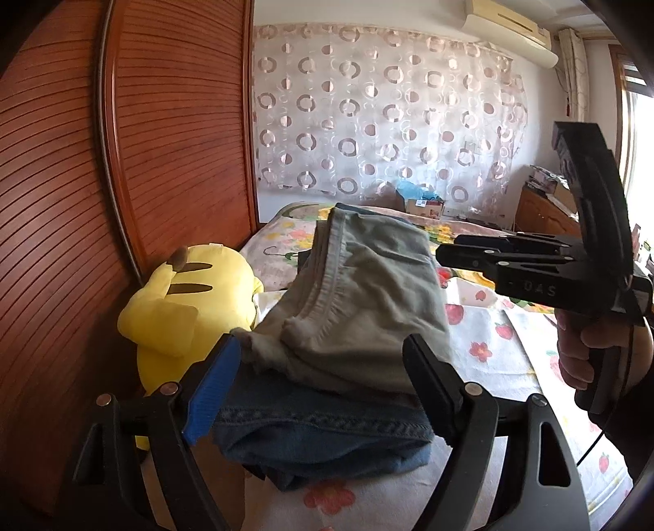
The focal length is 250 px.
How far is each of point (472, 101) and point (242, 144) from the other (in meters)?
1.742

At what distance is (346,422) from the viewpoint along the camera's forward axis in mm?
129

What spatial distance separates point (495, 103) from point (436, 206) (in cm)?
106.6

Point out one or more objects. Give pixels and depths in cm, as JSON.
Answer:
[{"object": "grey-green cotton pants", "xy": [359, 294], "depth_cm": 19.1}, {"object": "floral-sheeted bed", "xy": [502, 351], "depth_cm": 26.0}, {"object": "jeans", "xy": [323, 433], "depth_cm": 12.6}]

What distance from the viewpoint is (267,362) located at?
0.482 feet

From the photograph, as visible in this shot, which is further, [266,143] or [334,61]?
[266,143]

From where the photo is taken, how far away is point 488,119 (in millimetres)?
1363

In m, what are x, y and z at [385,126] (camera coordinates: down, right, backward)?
(-1.112, 0.478, -1.606)

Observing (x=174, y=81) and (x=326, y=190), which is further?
(x=326, y=190)

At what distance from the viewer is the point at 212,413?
0.076m

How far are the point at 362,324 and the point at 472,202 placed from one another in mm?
2131

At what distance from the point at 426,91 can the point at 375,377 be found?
2035 millimetres

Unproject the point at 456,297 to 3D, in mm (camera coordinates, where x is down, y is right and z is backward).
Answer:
(62, 393, -656)

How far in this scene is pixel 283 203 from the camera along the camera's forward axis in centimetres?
208.1

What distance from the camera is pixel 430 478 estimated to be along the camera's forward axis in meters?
0.151

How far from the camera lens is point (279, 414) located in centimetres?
12.8

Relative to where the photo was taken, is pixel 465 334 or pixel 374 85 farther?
pixel 374 85

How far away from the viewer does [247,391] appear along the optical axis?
142mm
